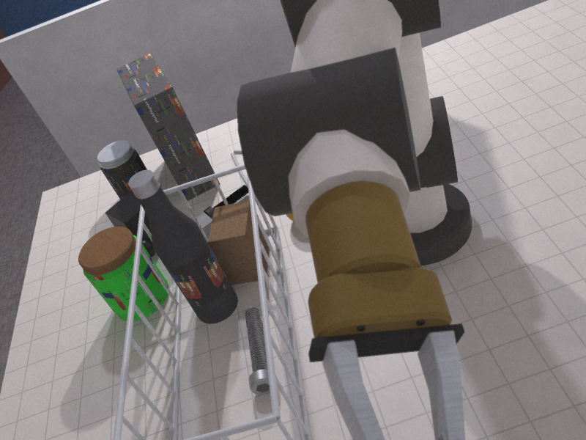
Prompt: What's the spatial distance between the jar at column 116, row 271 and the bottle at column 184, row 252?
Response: 0.125 m

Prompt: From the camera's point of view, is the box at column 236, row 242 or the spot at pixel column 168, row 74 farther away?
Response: the spot at pixel column 168, row 74

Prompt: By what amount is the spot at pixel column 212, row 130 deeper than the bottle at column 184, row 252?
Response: 0.449 m

